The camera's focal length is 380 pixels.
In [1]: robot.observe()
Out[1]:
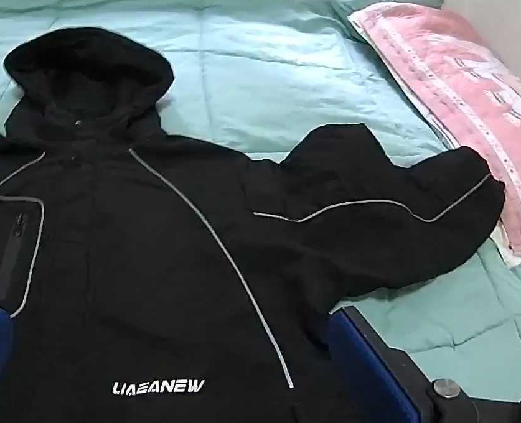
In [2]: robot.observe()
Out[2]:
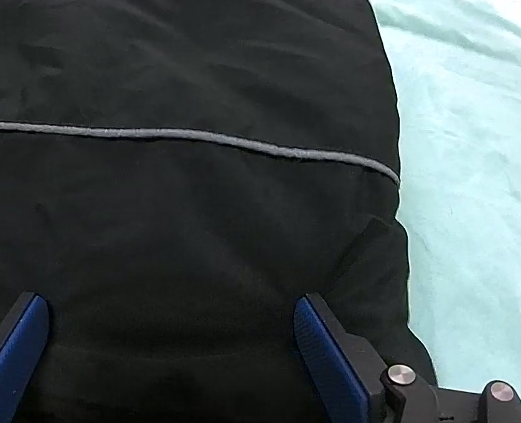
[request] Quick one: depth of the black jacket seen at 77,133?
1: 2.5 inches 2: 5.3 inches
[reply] 2
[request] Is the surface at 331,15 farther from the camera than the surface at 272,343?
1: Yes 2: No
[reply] 1
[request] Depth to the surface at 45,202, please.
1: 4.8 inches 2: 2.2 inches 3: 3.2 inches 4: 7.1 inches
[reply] 1
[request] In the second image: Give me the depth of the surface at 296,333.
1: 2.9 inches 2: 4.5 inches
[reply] 2
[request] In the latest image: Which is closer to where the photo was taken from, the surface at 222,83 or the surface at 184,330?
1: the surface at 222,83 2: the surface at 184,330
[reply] 2
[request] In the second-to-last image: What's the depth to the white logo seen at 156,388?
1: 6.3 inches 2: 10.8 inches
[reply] 2
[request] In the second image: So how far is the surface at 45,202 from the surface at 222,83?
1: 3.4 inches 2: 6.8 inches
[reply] 1
